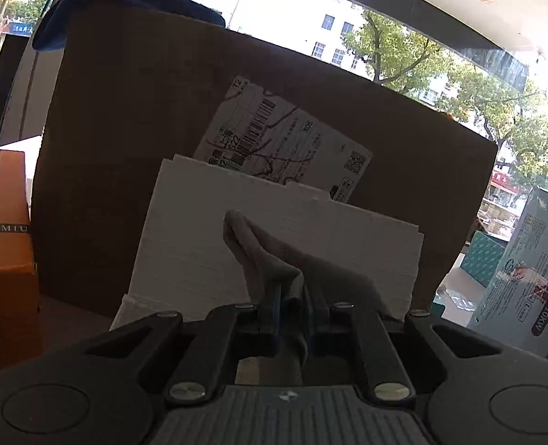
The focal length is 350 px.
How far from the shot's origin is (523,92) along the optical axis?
108.30 inches

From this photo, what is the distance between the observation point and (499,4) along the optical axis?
2273 mm

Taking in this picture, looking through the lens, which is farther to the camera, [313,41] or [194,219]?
[313,41]

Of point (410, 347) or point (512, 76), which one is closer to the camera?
point (410, 347)

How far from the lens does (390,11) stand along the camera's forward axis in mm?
3015

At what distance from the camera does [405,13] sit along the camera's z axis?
3.02 meters

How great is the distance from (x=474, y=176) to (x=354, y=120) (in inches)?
5.45

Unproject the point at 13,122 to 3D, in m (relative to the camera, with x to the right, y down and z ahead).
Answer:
(-1.447, -0.529, 1.472)

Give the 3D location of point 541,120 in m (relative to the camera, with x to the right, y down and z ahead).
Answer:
(2.675, -1.001, 2.623)

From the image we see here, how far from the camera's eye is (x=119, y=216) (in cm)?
27.6

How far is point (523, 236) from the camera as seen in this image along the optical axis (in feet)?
1.47

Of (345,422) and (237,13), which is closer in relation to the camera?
(345,422)

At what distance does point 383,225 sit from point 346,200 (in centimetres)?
4.4

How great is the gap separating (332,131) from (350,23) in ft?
11.50

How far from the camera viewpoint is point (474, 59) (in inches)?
117.24

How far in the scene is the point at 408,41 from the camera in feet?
10.33

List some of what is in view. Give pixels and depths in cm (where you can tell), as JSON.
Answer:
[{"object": "white box", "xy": [195, 239], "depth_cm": 22.9}, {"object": "grey sock", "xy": [283, 271]}]

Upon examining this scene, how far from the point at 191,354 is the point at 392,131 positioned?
25.8 centimetres
